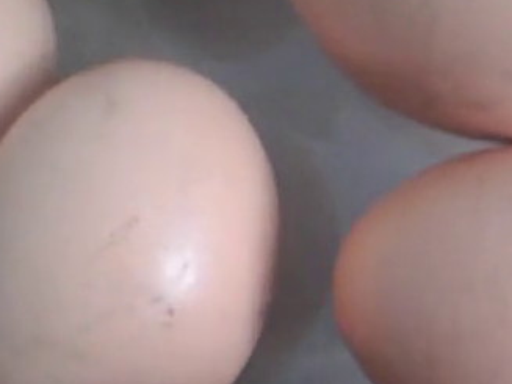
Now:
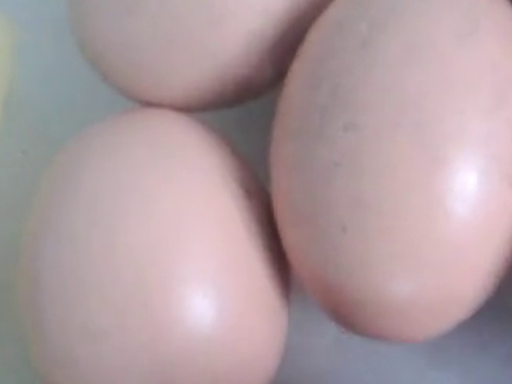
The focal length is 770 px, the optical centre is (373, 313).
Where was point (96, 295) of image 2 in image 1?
out of view
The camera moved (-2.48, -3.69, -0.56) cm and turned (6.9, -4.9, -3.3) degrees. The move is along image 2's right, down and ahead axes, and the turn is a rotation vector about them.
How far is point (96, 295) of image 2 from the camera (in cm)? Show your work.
In image 1: out of view, so can't triangulate
Estimated depth ≈ 11.1 cm
